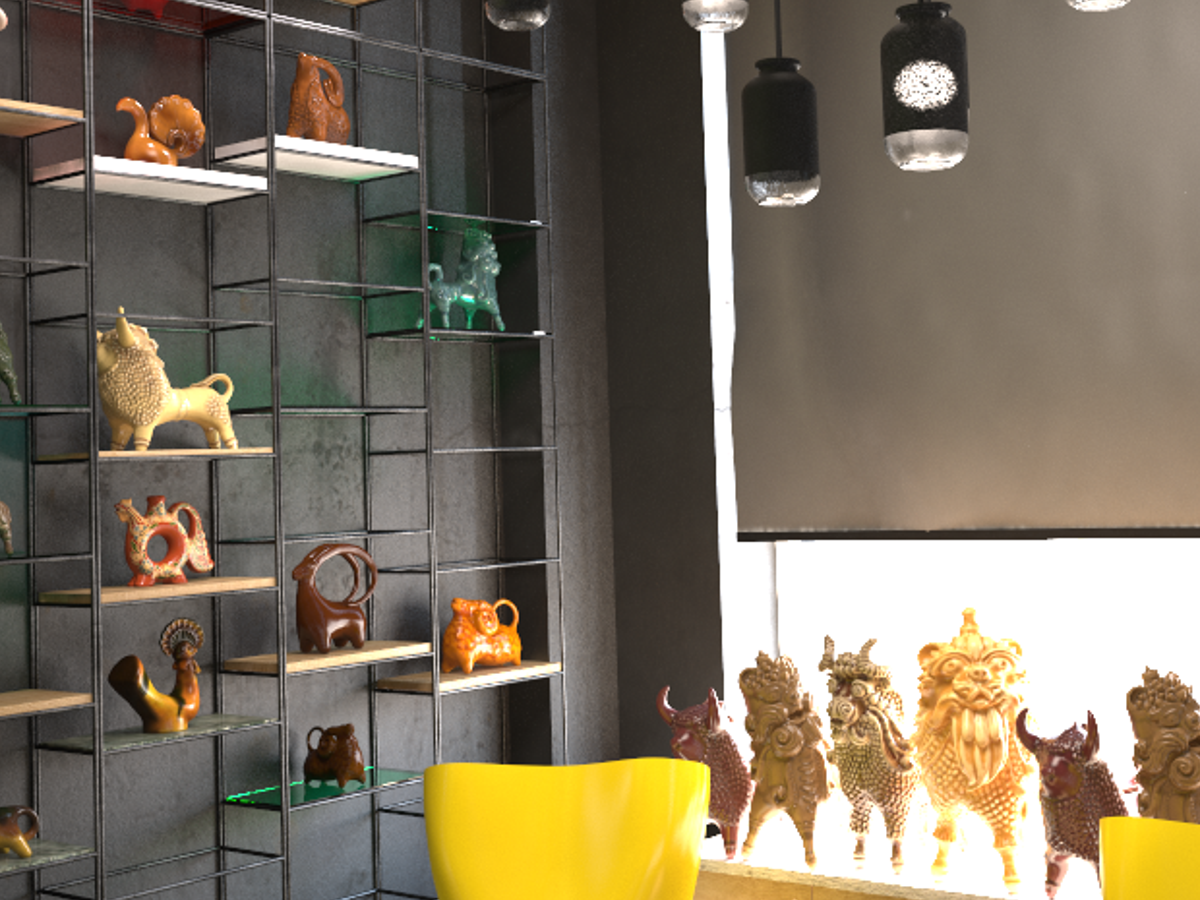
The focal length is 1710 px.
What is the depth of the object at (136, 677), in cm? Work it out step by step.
Opposite edges: (176, 618), (176, 732)
Actual span ≈ 27.8 cm
Span in the image = 732 − 618 = 114 px
Distance from the camera = focal length × actual span ÷ span in the image = 1710 × 27.8 ÷ 114 = 417.0 cm
